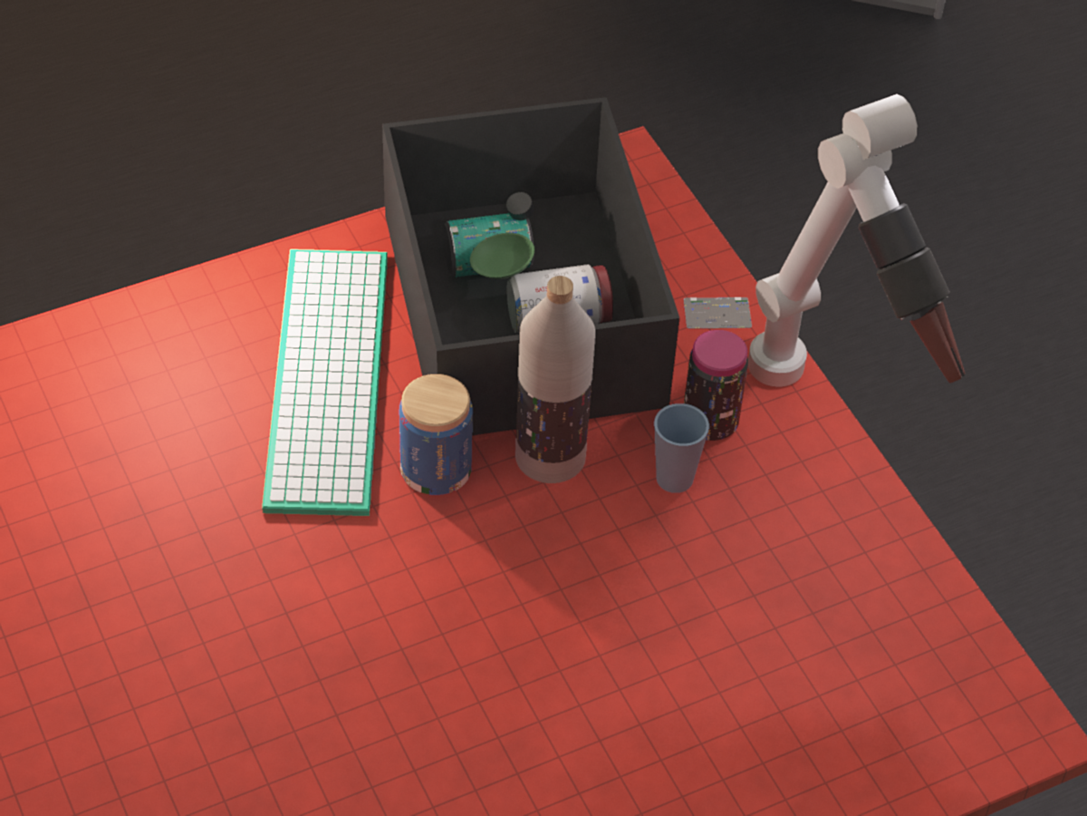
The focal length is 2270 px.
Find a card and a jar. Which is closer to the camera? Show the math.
Card: at (717, 313), depth ≈ 299.9 cm
Jar: at (436, 434), depth ≈ 269.8 cm
Depths: 269.8 < 299.9
Closer to the camera: jar
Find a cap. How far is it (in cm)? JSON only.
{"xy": [520, 206], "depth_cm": 297.9}
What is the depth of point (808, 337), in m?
3.95
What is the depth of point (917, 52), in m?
4.44
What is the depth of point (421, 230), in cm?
307.5
